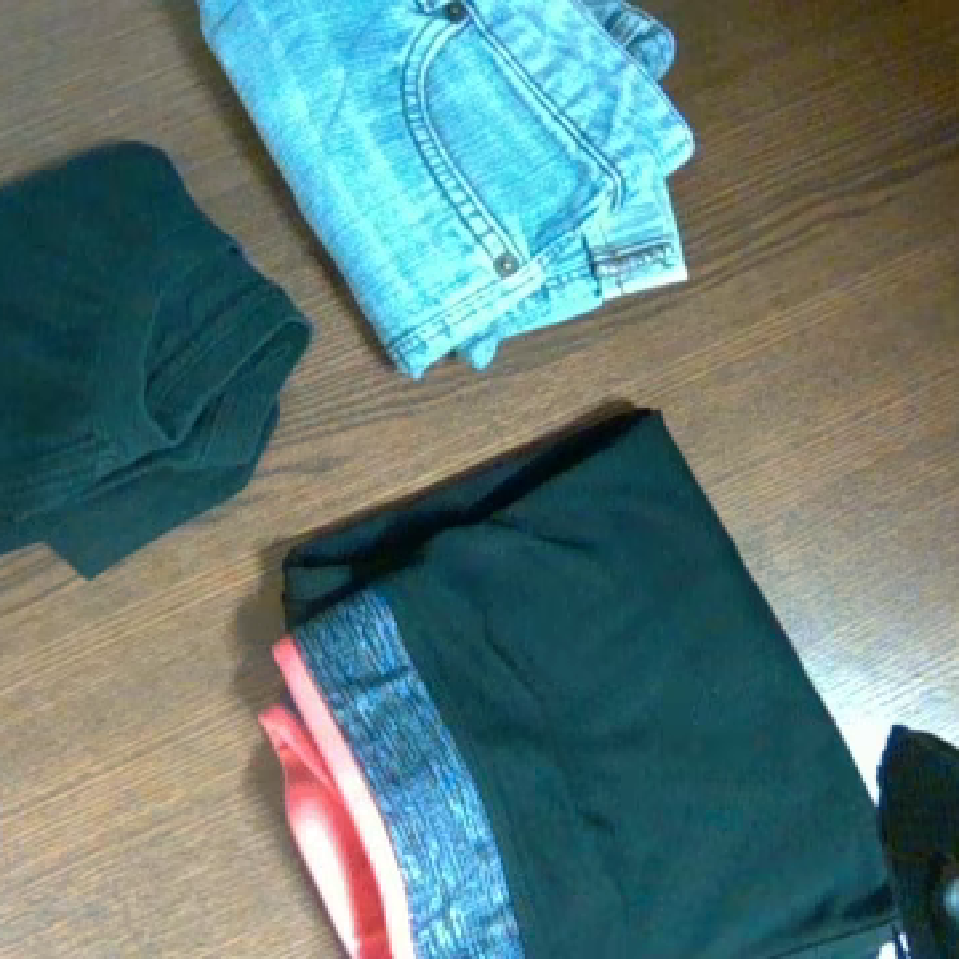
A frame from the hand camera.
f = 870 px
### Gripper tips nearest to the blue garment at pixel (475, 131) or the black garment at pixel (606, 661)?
the black garment

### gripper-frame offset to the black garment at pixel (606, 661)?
7.8 cm right, 13.3 cm down, 20.4 cm forward

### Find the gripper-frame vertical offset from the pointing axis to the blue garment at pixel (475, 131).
5.3 cm up

